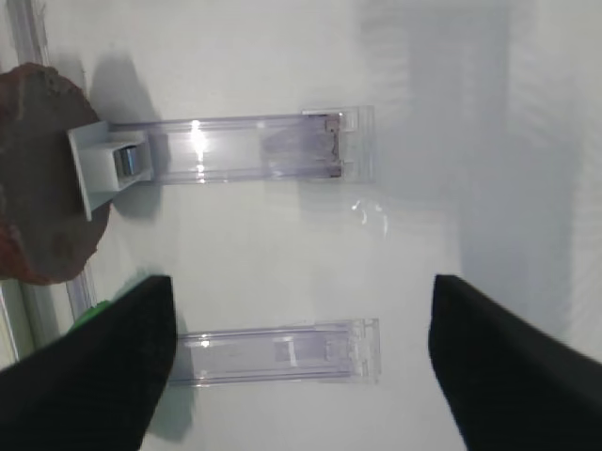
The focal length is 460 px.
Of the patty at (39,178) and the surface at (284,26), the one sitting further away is the surface at (284,26).
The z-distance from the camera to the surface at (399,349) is 27.6 cm.
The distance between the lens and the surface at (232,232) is 25.7 cm.
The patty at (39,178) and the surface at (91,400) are 12.7 cm apart.
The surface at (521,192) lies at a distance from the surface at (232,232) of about 15.8 cm.
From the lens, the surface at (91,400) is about 7.8 cm away.
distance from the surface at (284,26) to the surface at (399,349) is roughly 19.2 cm
